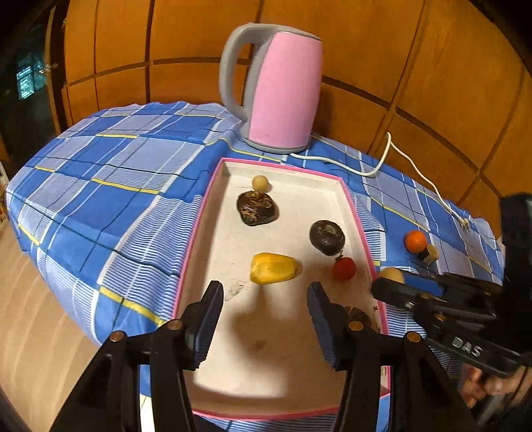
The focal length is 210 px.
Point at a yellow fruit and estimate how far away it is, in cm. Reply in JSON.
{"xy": [268, 267], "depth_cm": 17.9}
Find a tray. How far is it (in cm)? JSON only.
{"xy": [265, 368], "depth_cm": 14.5}
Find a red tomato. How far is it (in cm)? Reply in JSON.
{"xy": [344, 267], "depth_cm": 20.0}
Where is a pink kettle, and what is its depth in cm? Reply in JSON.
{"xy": [281, 90], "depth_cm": 27.6}
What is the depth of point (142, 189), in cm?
26.1
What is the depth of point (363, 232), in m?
0.230
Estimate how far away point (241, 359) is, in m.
0.147
